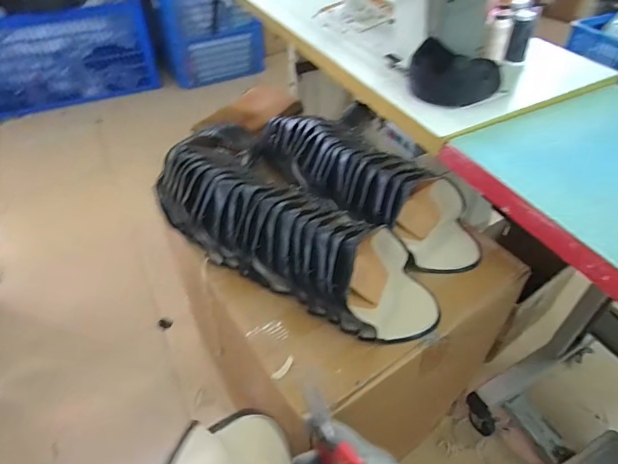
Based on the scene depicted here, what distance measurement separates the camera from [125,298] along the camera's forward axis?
1.423 meters

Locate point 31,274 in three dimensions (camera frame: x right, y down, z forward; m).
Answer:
(-1.001, 0.149, 1.544)

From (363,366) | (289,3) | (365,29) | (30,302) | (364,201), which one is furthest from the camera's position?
(289,3)

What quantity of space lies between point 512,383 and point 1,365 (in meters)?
1.502

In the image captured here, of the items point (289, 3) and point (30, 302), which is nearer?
point (30, 302)

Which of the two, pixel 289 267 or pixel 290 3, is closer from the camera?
pixel 289 267

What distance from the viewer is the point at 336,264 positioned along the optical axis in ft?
2.086

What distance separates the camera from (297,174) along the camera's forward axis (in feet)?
2.863

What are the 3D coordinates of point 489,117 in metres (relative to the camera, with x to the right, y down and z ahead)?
(0.387, -0.245, 0.870)

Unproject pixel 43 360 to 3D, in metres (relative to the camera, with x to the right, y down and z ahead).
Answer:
(-0.812, 0.391, 1.321)

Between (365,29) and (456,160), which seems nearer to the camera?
(456,160)

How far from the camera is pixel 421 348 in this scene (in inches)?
25.79

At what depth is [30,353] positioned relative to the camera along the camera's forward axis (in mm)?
1340

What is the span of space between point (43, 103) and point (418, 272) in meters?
2.344

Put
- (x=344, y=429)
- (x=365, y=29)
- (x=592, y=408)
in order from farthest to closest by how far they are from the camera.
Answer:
(x=592, y=408), (x=365, y=29), (x=344, y=429)

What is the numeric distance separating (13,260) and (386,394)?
1558mm

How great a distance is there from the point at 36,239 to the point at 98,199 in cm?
26.5

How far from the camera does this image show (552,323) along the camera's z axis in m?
1.276

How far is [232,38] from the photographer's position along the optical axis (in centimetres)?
242.3

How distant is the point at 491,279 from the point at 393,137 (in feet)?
1.280

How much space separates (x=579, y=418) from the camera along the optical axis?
1265 mm

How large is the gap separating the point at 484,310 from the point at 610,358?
778 millimetres

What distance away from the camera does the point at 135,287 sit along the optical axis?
144.7 centimetres
